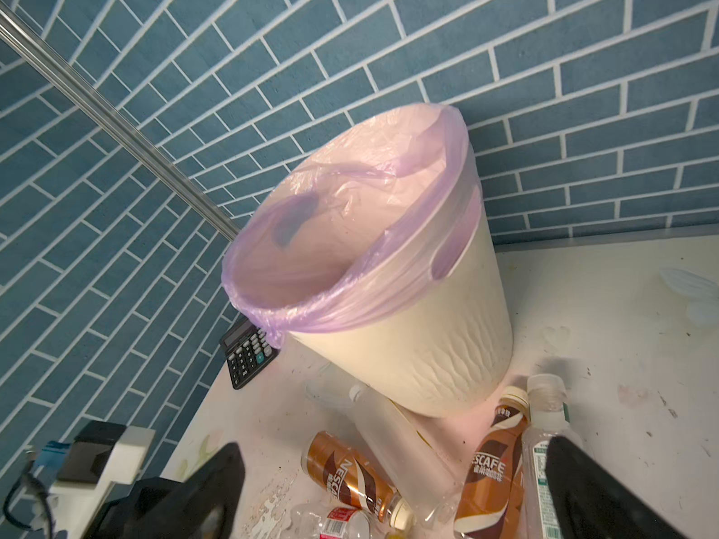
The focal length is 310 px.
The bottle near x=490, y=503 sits 27.9 cm from the gripper's fingertips.
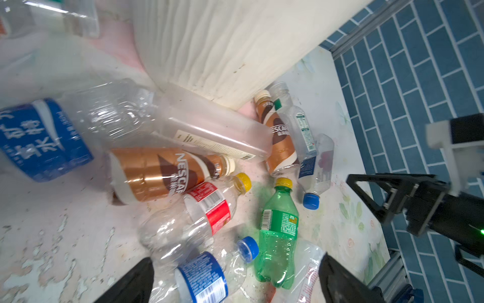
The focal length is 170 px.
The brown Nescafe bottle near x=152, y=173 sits 12.9 cm from the gripper's fingertips.
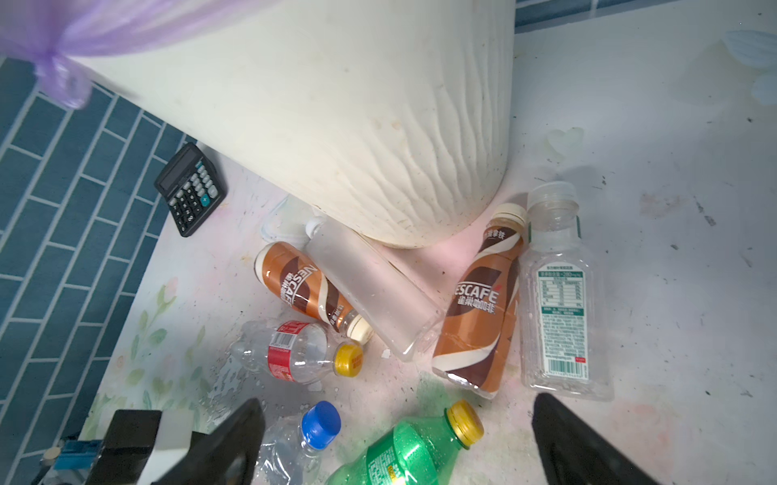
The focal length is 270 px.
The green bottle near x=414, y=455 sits 16.0 cm from the gripper's fingertips.
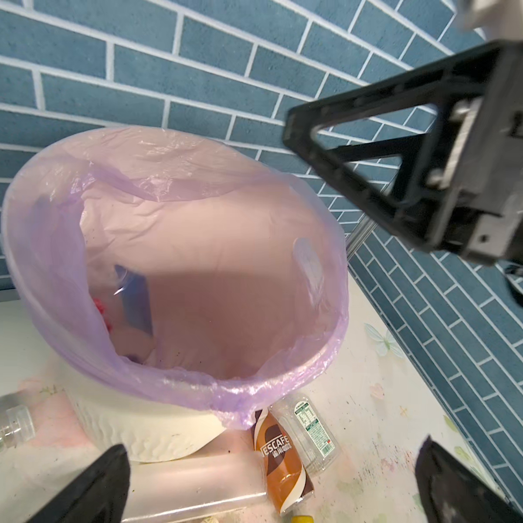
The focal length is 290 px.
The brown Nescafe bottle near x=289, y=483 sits 34.5 cm from the gripper's fingertips.
